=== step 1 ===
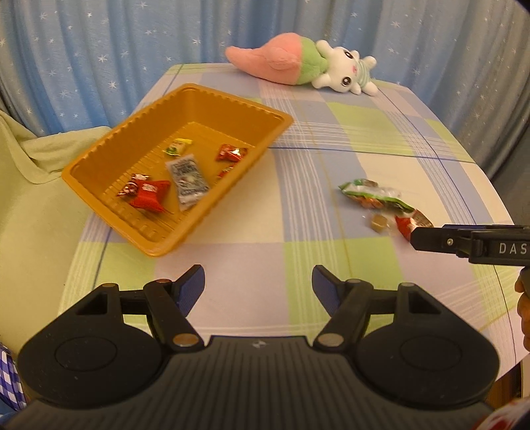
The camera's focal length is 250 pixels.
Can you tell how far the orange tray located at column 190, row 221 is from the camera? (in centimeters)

From the lens, the orange tray located at column 190, row 221 is about 22.2 cm away.

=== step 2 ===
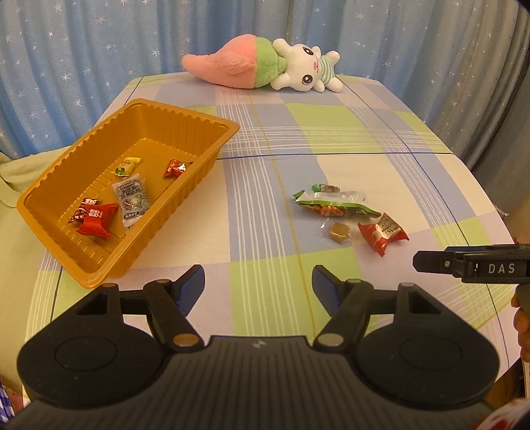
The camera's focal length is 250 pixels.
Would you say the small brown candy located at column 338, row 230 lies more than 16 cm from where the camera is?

Yep

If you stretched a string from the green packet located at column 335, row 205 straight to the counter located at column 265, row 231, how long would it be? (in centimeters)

Measured point to point, the green packet located at column 335, row 205 and the counter located at column 265, row 231 are 9.2 cm apart.

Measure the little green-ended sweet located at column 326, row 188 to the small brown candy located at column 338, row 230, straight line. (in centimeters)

As the crow flies, the little green-ended sweet located at column 326, row 188 to the small brown candy located at column 338, row 230 is 6.6 cm.

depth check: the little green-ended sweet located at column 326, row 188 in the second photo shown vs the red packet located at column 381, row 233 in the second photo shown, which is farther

When the little green-ended sweet located at column 326, row 188 in the second photo shown and the red packet located at column 381, row 233 in the second photo shown are compared by camera distance, the farther is the little green-ended sweet.

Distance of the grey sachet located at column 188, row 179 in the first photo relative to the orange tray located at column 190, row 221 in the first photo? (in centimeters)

Between the orange tray located at column 190, row 221 in the first photo and the grey sachet located at column 188, row 179 in the first photo, the distance is 10.6 cm.

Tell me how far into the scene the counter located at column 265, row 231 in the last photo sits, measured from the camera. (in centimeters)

The depth at the counter located at column 265, row 231 in the last photo is 29.6 cm.

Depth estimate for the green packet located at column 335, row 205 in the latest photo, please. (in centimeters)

The distance between the lens and the green packet located at column 335, row 205 in the latest photo is 29.5 cm.

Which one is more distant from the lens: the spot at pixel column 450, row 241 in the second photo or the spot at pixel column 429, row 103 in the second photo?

As for the spot at pixel column 450, row 241 in the second photo and the spot at pixel column 429, row 103 in the second photo, the farther away is the spot at pixel column 429, row 103 in the second photo.

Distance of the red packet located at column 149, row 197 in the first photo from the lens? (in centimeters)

The z-distance from the camera to the red packet located at column 149, row 197 in the first photo is 27.9 cm.

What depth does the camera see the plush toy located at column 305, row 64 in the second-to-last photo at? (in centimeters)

The estimated depth of the plush toy located at column 305, row 64 in the second-to-last photo from the camera is 47.9 cm.

